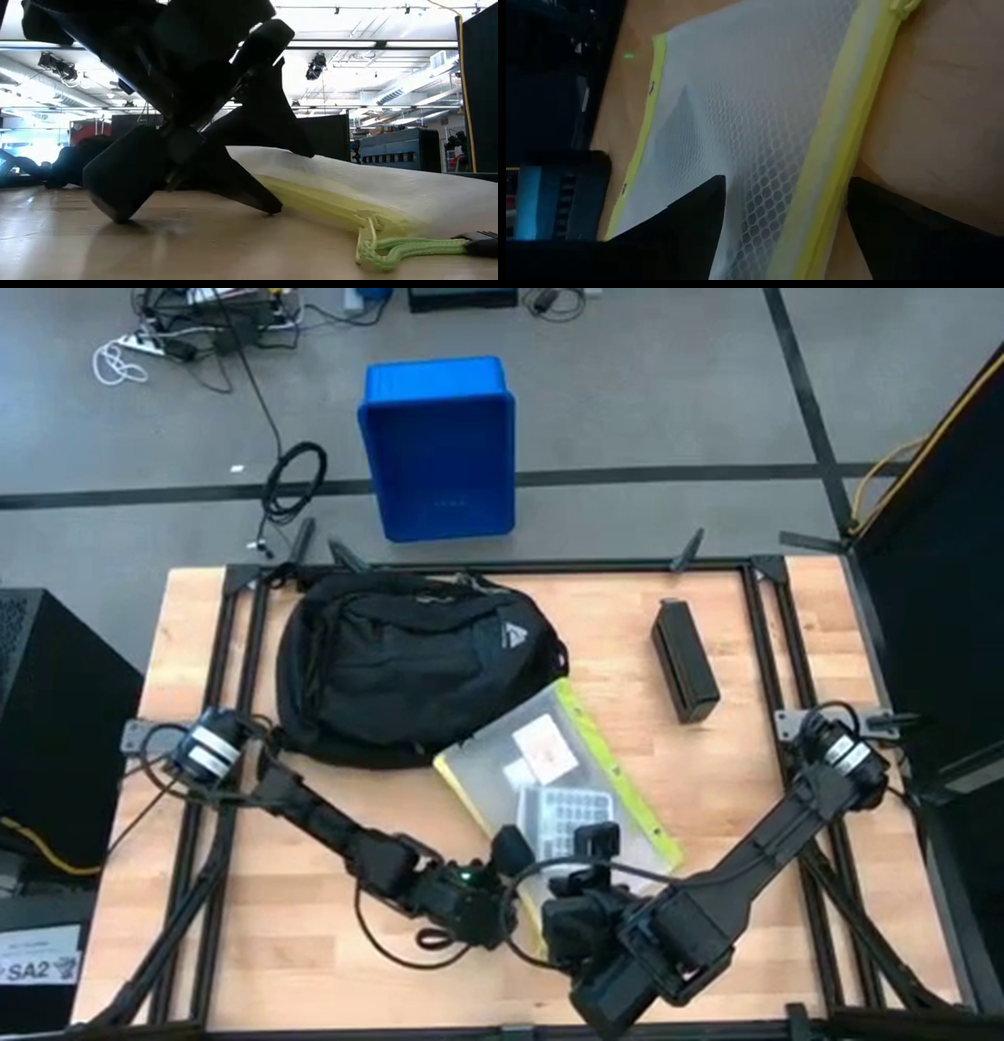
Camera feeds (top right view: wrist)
The yellow zip at column 837, row 148 right of the gripper?
Options: Yes | No

Yes

how far away is the yellow zip at column 837, row 148 from the camera in this shot
Options: 38 centimetres | 5 centimetres | 10 centimetres | 19 centimetres

10 centimetres

camera image wise should i go up or down to be aiming at the yellow zip at column 837, row 148
Options: up | down

up

